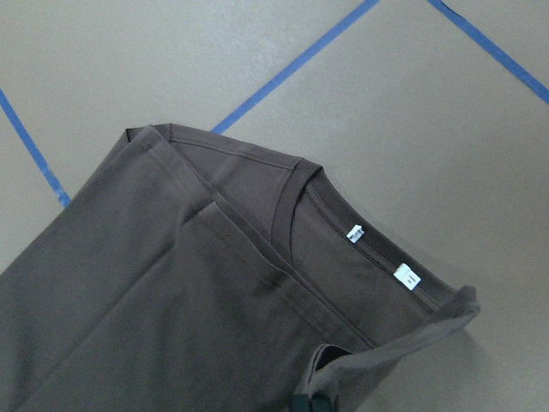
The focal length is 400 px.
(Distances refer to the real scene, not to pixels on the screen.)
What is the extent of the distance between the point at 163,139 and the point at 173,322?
0.17 metres

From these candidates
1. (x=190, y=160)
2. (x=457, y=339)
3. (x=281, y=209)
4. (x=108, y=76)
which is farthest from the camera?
(x=108, y=76)

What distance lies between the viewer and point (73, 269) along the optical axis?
14.97 inches

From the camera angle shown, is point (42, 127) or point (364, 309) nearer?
point (364, 309)

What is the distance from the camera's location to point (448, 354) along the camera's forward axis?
303 millimetres

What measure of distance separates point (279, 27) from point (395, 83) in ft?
0.42

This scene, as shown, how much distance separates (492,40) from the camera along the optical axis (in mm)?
348

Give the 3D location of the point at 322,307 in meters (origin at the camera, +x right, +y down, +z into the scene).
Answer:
(0.039, 0.085, 0.328)

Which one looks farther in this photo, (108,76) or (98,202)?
(108,76)

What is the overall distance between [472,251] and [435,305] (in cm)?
5.3

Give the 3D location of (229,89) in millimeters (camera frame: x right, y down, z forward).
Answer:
(-45, -113, 389)

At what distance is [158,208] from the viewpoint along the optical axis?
0.38 metres

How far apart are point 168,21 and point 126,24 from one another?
5.0cm

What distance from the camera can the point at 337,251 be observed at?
33.6 cm

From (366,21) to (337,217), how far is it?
0.19 m

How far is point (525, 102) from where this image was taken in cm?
33.1

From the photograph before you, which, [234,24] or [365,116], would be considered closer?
[365,116]

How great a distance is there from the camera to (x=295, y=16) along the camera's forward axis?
39.1 centimetres

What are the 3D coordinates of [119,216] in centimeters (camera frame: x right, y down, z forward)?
(-15.0, 1.2, 38.2)

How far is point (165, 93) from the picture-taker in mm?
403

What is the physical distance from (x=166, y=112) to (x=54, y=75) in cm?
14.7

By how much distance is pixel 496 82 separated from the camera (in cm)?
33.9

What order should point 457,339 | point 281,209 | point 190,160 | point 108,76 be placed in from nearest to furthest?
point 457,339 → point 281,209 → point 190,160 → point 108,76
